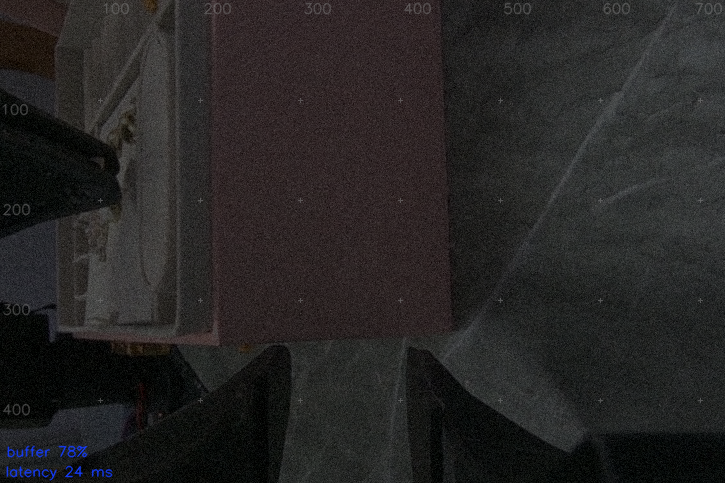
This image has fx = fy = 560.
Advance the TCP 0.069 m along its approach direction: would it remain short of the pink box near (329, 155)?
No
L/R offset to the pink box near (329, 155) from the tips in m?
Left 0.006 m
